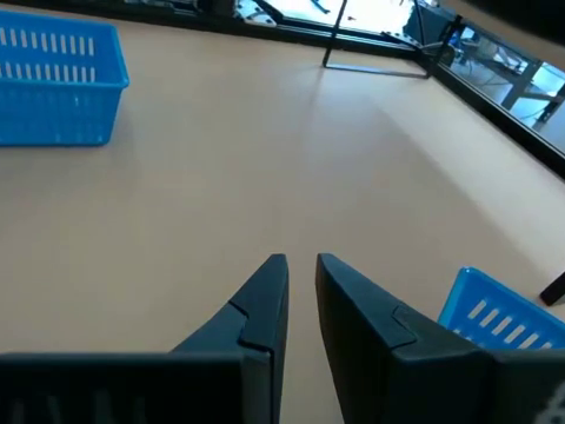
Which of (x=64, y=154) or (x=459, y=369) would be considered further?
(x=64, y=154)

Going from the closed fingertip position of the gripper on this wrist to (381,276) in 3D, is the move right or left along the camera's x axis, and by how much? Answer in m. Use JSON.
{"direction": "right", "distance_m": 0.058}

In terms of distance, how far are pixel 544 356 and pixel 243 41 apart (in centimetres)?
56.3

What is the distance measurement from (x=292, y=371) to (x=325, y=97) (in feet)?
1.15

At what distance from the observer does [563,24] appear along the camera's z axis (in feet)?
0.98

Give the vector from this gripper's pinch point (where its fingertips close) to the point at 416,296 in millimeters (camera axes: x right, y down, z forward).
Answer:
(80, 37, 149)

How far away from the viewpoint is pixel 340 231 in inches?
11.32

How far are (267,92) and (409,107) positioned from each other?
199 millimetres

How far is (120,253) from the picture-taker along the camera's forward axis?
22.2cm

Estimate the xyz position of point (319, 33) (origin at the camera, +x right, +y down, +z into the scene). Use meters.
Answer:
(0.057, -0.273, 0.592)

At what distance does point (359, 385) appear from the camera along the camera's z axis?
0.244ft

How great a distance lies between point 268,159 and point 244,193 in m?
0.06

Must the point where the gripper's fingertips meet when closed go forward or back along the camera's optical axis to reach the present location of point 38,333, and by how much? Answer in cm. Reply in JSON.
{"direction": "forward", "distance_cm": 6.7}

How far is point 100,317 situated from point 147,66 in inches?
11.98

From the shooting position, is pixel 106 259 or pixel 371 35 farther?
pixel 371 35

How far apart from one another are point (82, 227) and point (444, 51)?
2.099ft

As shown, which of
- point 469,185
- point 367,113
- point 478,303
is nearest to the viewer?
point 478,303

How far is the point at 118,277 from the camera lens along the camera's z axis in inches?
8.25

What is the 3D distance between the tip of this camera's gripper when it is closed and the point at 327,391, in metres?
0.11

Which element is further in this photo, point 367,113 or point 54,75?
point 367,113

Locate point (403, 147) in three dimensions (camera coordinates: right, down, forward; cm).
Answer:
(13.0, -6.9, 41.9)

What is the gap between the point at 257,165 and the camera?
0.32 meters

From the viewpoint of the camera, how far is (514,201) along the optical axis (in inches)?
15.43

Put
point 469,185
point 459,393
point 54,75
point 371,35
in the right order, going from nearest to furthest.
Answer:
point 459,393, point 54,75, point 469,185, point 371,35

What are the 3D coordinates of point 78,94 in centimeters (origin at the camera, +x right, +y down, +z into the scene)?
(-13.2, -7.6, 24.6)

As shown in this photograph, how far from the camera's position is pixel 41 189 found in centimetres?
24.3

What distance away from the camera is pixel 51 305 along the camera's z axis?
0.19 m
